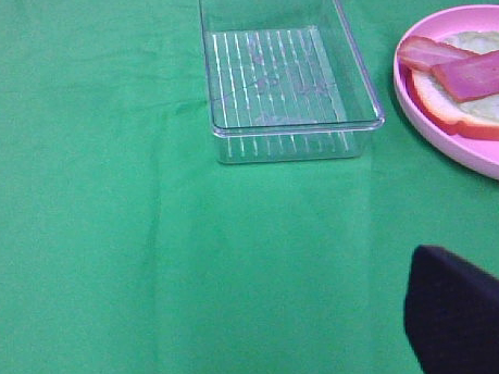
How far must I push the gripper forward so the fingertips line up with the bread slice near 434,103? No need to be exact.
Something like 34 centimeters.
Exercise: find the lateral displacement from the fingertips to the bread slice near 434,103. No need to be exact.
21 centimeters to the right, roughly.
